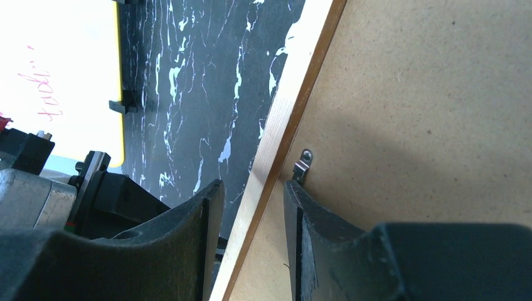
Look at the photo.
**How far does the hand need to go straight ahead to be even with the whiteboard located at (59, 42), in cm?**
Around 27.6 cm forward.

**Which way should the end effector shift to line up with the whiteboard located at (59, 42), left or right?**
Left, I think.

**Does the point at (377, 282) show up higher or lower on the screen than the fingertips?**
The point at (377, 282) is lower in the image.

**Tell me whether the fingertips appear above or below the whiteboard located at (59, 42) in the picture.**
In the picture, the fingertips are below the whiteboard located at (59, 42).

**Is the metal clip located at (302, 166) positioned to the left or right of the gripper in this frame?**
Looks like right.

